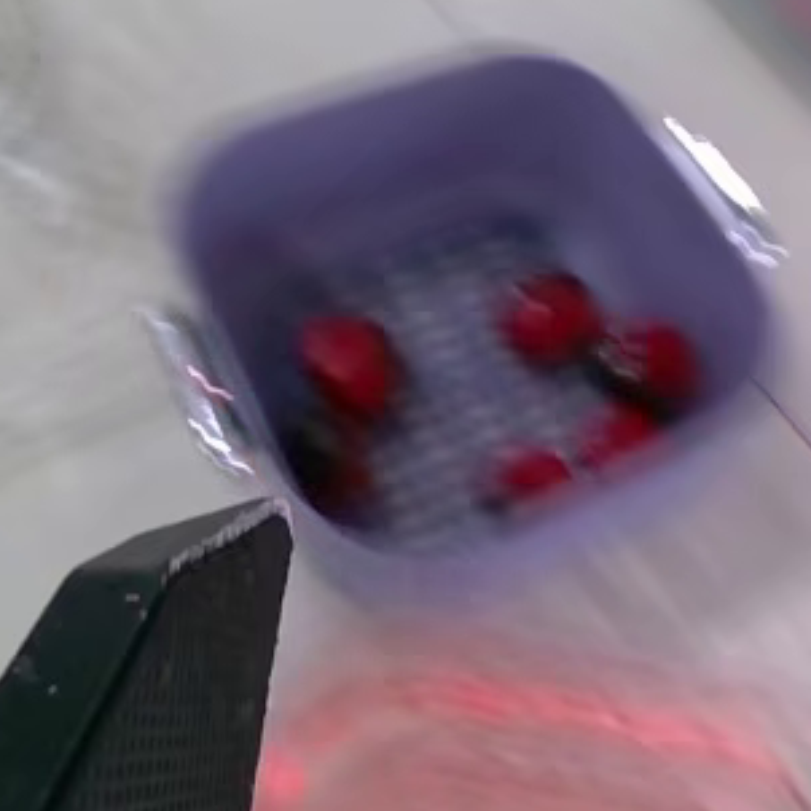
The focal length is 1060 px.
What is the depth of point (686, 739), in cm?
29.1
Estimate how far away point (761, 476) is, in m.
0.33
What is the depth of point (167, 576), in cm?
7.3
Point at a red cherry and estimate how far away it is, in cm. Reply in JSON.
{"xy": [551, 320], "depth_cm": 32.5}
